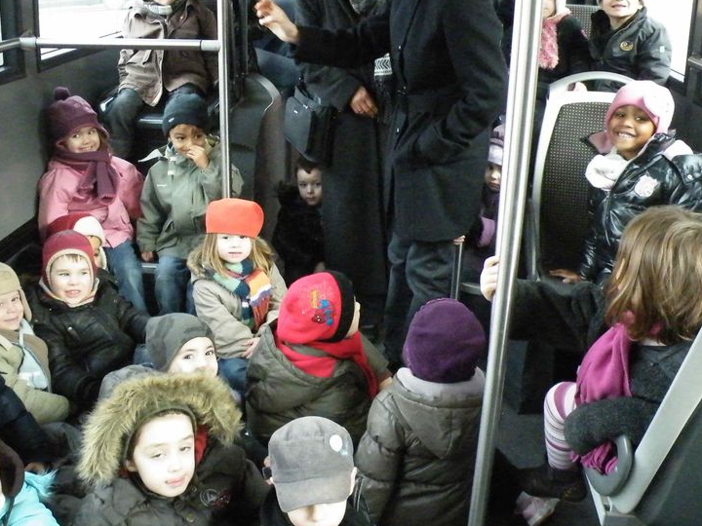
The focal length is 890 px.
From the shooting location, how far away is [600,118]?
294 cm

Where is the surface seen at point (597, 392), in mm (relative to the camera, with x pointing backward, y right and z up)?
(-1743, 475, -249)

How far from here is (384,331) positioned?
9.90 feet

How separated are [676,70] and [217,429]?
112 inches

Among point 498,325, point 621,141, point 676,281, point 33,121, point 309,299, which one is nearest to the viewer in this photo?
point 498,325

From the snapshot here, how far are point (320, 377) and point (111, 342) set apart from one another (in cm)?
73

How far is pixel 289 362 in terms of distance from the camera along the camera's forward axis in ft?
7.70

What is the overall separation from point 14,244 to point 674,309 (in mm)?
2346

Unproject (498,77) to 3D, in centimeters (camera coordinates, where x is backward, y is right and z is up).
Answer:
(-236, 39, 50)

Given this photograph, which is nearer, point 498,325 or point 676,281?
point 498,325

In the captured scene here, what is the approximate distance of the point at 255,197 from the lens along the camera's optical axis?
366 cm

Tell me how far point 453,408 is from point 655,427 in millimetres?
656

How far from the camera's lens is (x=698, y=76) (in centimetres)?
340

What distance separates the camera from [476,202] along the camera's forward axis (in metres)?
2.67

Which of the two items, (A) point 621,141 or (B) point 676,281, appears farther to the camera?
(A) point 621,141

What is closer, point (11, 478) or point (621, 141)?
point (11, 478)

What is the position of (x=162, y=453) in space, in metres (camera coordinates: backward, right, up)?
(-1.71, -0.36, -0.37)

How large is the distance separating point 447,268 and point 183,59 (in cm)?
178

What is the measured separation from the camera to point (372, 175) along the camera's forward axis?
10.7 ft

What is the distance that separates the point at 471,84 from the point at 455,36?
0.13 metres

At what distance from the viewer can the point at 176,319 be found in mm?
2390

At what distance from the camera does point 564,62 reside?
397 centimetres

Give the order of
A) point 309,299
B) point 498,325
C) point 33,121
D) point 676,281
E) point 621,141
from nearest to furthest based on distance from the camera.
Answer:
point 498,325
point 676,281
point 309,299
point 621,141
point 33,121
